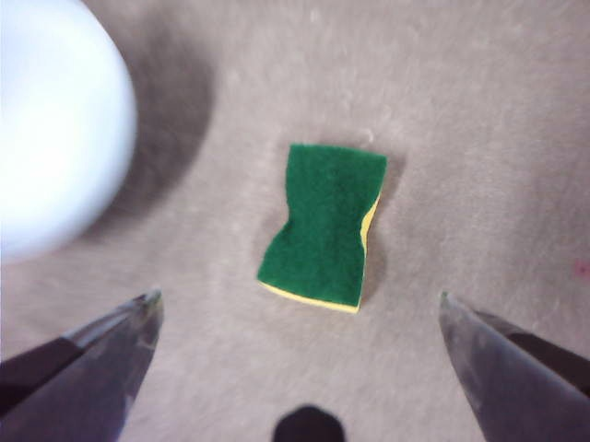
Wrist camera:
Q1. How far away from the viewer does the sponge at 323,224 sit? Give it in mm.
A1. 260 millimeters

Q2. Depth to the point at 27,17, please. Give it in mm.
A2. 297 millimeters

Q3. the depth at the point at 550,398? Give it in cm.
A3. 8.4 centimeters

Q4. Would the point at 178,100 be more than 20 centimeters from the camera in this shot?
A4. yes

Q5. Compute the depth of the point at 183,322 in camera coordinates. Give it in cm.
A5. 29.6 centimeters

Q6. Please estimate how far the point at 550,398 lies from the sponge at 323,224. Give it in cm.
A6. 18.3 centimeters

